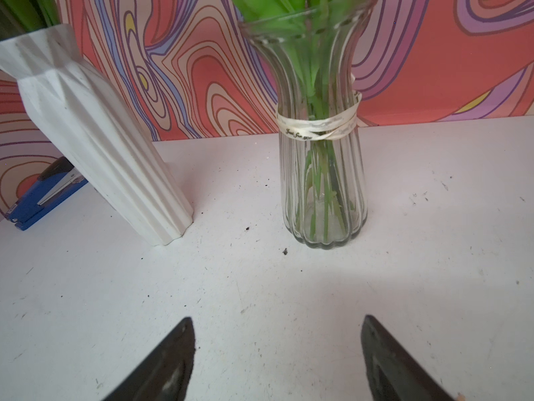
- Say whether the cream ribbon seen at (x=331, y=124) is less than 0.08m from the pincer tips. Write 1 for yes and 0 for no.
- 0
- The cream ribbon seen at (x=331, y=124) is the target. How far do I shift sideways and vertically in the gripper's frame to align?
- 0.040m right; 0.058m up
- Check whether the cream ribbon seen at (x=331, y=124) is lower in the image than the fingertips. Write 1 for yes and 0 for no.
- 0
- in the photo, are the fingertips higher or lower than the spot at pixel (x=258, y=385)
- higher
